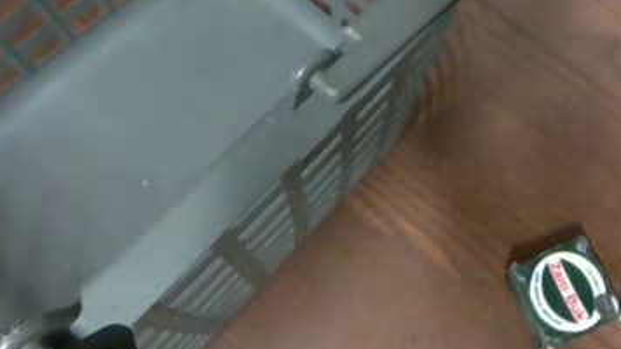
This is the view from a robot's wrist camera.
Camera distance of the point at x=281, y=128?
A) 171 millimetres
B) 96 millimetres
A
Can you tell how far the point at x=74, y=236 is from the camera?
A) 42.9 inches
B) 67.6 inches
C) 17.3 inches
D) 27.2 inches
C
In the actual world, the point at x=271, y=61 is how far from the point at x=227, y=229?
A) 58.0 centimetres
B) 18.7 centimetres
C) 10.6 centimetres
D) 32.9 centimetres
D
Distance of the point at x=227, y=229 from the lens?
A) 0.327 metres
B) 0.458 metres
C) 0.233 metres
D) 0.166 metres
D
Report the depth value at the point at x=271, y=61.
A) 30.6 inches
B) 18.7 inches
B
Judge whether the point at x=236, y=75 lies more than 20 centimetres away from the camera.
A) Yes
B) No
A
